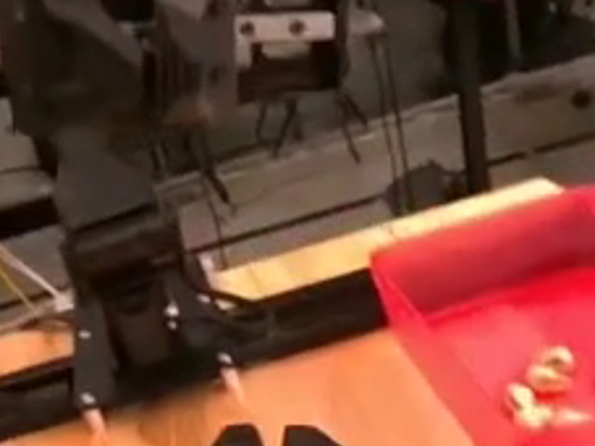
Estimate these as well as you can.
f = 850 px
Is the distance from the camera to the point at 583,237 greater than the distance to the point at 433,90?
No

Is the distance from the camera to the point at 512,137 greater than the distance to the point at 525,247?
Yes

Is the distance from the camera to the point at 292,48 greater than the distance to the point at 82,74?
Yes

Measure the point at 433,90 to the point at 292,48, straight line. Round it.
348 centimeters

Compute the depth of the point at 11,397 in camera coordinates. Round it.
63 centimeters

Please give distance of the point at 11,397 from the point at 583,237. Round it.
46 centimeters

